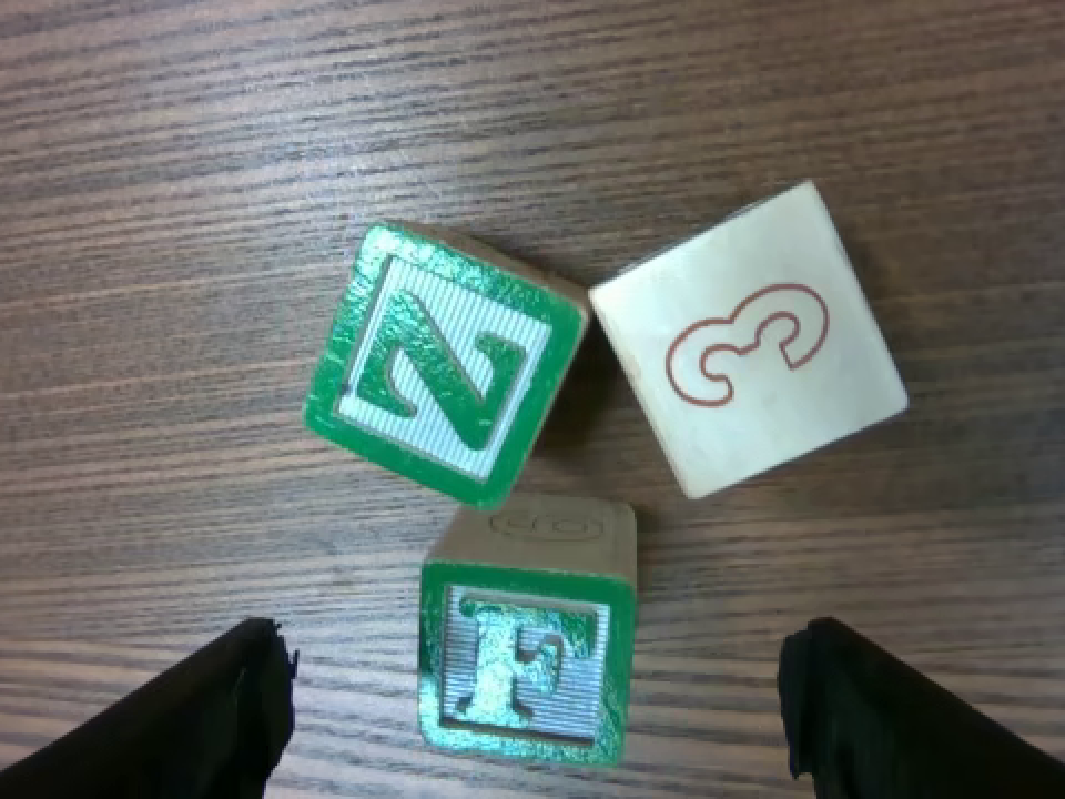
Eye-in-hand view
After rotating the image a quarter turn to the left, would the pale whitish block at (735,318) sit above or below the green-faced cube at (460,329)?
Above
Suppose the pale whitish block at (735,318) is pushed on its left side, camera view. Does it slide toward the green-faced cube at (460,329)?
No
